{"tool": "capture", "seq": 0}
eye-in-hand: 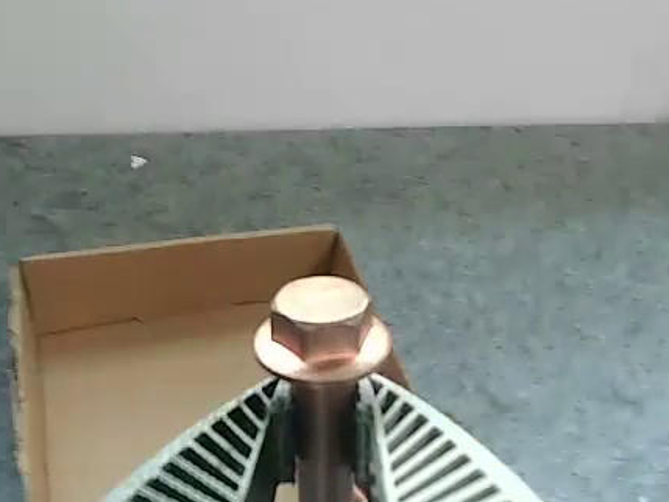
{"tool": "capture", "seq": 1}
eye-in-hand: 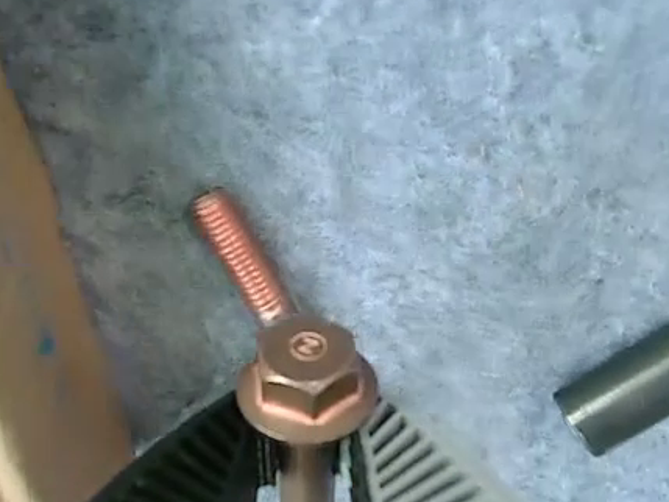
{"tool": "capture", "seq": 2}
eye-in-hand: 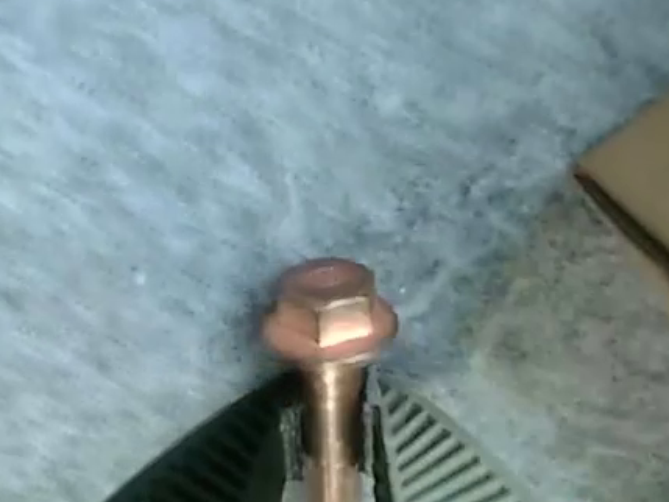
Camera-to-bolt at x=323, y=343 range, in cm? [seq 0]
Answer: 11.2cm
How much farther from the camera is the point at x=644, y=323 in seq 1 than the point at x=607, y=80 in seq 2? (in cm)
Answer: 6.6cm
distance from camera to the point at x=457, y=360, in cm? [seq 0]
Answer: 38.1cm
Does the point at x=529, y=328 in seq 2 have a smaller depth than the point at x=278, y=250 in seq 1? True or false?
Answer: True
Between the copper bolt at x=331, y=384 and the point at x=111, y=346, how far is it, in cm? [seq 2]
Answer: 3.8cm
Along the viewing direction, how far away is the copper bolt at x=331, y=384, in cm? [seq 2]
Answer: 11.0cm
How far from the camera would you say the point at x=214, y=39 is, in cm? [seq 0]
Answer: 44.1cm
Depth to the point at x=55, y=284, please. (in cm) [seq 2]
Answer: 11.4cm
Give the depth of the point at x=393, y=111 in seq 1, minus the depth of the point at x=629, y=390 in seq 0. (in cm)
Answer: -23.7cm
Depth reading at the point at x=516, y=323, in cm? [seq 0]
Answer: 40.8cm
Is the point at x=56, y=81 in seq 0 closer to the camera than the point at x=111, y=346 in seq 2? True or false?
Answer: False
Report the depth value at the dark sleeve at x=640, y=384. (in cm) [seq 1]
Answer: 15.8cm
